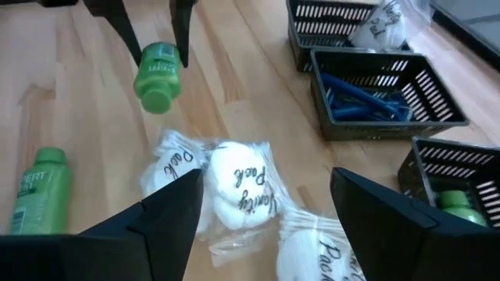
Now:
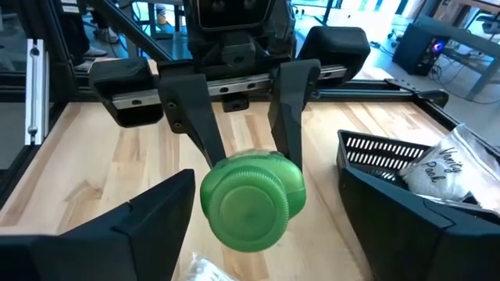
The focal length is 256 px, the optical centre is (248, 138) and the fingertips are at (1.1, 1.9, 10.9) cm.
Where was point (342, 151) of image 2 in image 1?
[291, 23]
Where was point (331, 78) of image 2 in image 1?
out of view
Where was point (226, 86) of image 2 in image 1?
out of view
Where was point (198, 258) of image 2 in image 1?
[163, 129]
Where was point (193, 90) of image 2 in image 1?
out of view
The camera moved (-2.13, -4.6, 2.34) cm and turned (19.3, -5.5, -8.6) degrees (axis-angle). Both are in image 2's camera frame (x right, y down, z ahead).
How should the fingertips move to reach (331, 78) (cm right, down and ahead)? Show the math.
Same point in image 1: out of view, so can't triangulate
Depth by eye ≈ 19.7 cm
Right of the camera = (x - centre x) · depth / focal length = (331 - 248) · 19.7 / 256 = 6.4 cm
Down from the camera = (y - centre y) · depth / focal length = (78 - 138) · 19.7 / 256 = -4.6 cm
Offset = (right, down, depth) - fingertips = (6.4, -4.6, 19.7) - (1.1, 1.9, 10.9) = (5.3, -6.5, 8.8) cm
Between the fingers? no
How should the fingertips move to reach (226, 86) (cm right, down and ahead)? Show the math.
Same point in image 1: out of view, so can't triangulate
Depth by eye ≈ 17.6 cm
Right of the camera = (x - centre x) · depth / focal length = (226 - 248) · 17.6 / 256 = -1.5 cm
Down from the camera = (y - centre y) · depth / focal length = (86 - 138) · 17.6 / 256 = -3.6 cm
Offset = (right, down, depth) - fingertips = (-1.5, -3.6, 17.6) - (1.1, 1.9, 10.9) = (-2.6, -5.5, 6.7) cm
Between the fingers? no
